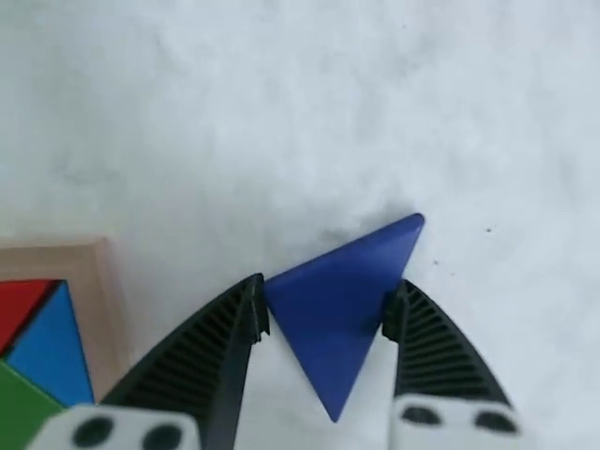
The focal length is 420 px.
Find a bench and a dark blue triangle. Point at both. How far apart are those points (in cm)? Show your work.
Bench: at (281, 112), depth ≈ 10.4 cm
Dark blue triangle: at (339, 309), depth ≈ 11.3 cm
Difference in the image plane ≈ 5.2 cm
Depth difference = 11.3 - 10.4 = 0.9 cm
Distance = √(difference in the image plane² + depth difference²) = √(5.2² + 0.9²) = 5.3 cm
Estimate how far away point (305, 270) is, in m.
0.110
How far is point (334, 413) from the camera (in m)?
0.126
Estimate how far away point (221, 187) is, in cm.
11.1
